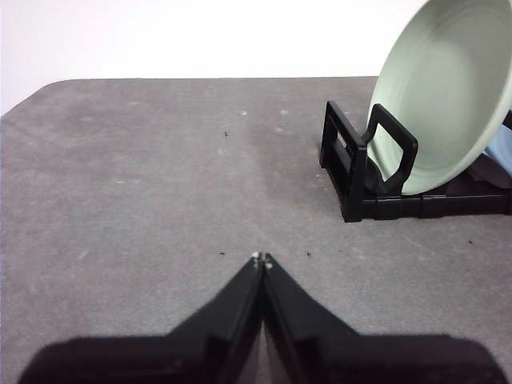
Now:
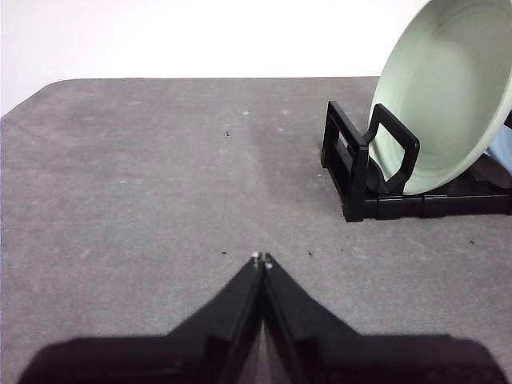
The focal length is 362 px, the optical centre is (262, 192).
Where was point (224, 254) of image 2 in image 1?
[222, 254]
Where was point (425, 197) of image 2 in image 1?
[423, 197]
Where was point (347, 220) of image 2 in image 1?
[346, 220]
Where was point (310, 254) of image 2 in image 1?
[309, 254]
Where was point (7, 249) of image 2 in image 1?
[5, 250]
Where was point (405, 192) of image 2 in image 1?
[403, 192]
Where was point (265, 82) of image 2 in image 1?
[264, 82]
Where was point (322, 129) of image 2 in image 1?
[320, 129]
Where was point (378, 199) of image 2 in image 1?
[377, 199]
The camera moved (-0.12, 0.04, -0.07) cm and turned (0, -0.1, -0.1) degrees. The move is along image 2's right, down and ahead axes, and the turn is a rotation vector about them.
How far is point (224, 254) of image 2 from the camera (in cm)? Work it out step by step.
Match in image 1: (222, 254)
Lens distortion: small
Without the rotation = (222, 254) rotated by (0, 0.1, 0.1) degrees = (223, 254)
Parallax in x = 223 - 224 = -1 px, too small to triangulate
Estimated depth ≈ 30.0 cm
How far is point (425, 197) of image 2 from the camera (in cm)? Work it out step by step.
Match in image 1: (423, 197)
Lens distortion: small
Without the rotation = (423, 197) rotated by (0, 0.1, 0.1) degrees = (424, 197)
Parallax in x = 424 - 425 = -1 px, too small to triangulate
Estimated depth ≈ 33.7 cm
